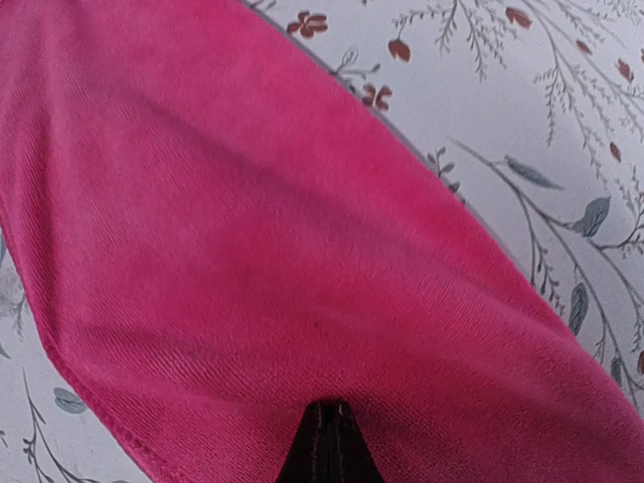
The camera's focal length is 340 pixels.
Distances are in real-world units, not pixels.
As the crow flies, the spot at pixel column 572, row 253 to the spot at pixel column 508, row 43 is 9.6cm.
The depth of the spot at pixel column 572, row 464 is 9.0cm.
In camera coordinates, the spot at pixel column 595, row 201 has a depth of 11.1cm.
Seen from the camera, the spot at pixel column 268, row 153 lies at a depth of 10.7cm.
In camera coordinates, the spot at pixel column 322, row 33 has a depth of 12.2cm.
